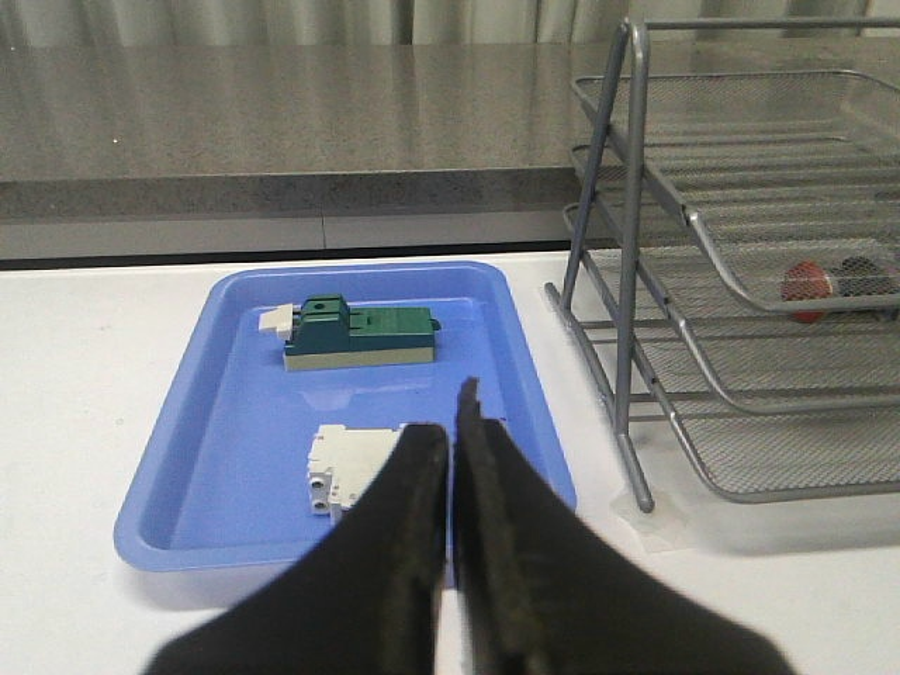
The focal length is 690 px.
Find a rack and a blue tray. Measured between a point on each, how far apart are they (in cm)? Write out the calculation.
Rack: pixel (748, 207), depth ≈ 45.3 cm
Blue tray: pixel (217, 495), depth ≈ 44.0 cm
Gap across the image ≈ 38.9 cm
Depth gap = 45.3 - 44.0 = 1.3 cm
Total distance = sqrt(gap across the image^2 + depth gap^2) = sqrt(38.9^2 + 1.3^2) = 38.9 cm
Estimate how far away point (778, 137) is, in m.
0.57
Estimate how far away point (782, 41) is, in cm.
120.8
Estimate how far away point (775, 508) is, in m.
0.44
